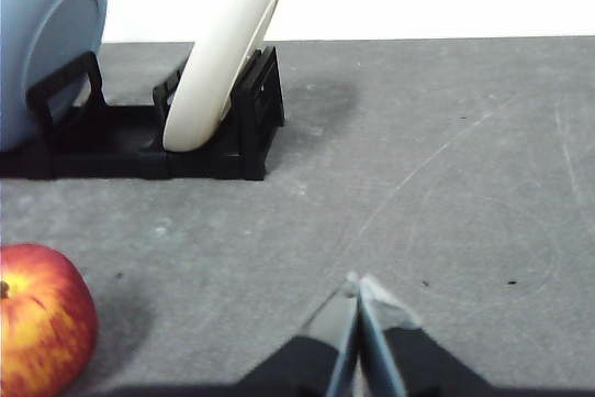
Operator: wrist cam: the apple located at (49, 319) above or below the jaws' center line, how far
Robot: down: 60 mm
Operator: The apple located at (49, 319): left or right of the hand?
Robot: left
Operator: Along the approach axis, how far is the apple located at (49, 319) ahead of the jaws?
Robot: 72 mm
